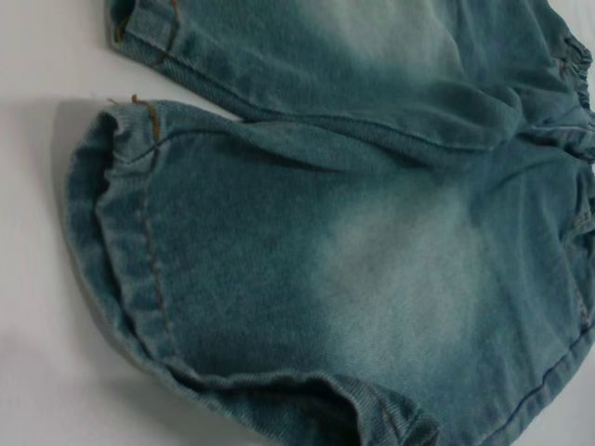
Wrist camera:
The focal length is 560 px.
the spot at (390, 116) z-depth: 268 mm
the spot at (99, 373) compared to the spot at (233, 23), nearer: the spot at (99, 373)
the spot at (335, 67) distance from lens: 280 mm
the spot at (244, 323) z distance from camera: 207 mm
the spot at (204, 245) distance from viewpoint: 202 mm
depth of the spot at (413, 140): 269 mm
